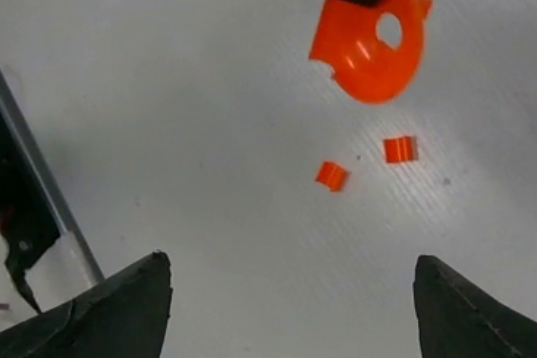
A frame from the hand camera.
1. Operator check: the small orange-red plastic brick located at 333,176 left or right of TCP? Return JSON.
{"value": "right"}
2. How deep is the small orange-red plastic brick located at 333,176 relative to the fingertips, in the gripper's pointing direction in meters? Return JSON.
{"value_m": 0.181}
